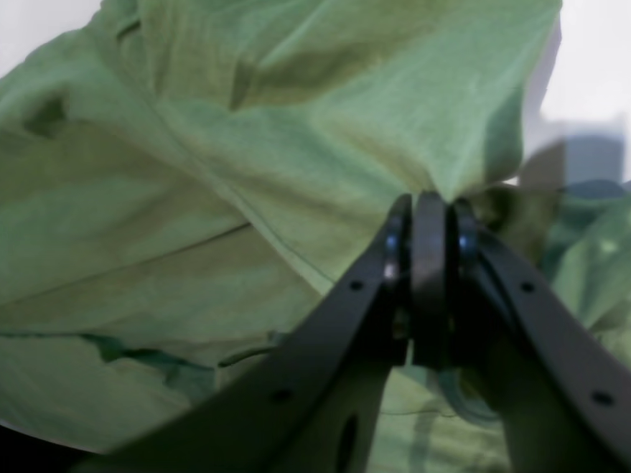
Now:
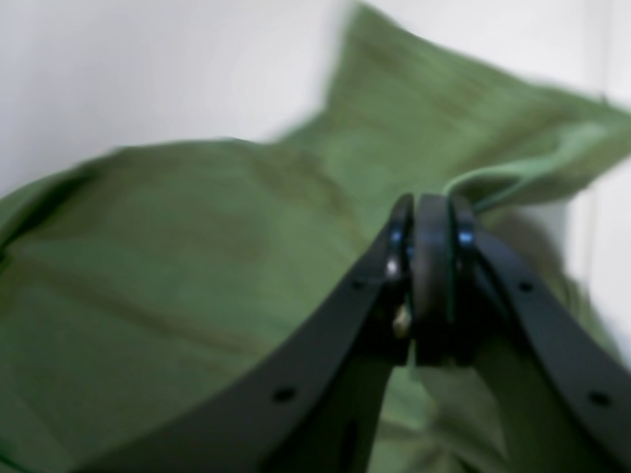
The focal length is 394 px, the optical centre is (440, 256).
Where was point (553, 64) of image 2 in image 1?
out of view
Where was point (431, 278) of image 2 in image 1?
moved
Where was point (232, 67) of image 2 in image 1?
out of view
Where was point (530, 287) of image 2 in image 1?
on the gripper
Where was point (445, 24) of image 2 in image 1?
out of view
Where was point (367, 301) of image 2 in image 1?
on the gripper
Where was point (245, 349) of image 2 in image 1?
[64, 93]
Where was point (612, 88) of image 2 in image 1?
out of view
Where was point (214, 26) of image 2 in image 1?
out of view
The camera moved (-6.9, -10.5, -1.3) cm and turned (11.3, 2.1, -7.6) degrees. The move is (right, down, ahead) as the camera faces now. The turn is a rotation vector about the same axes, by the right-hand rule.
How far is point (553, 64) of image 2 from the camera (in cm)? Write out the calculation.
In image 1: out of view, so can't triangulate
Estimated depth ≈ 16.0 cm
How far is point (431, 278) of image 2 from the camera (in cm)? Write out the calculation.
In image 1: it moved, so can't triangulate
Estimated depth ≈ 8.9 cm
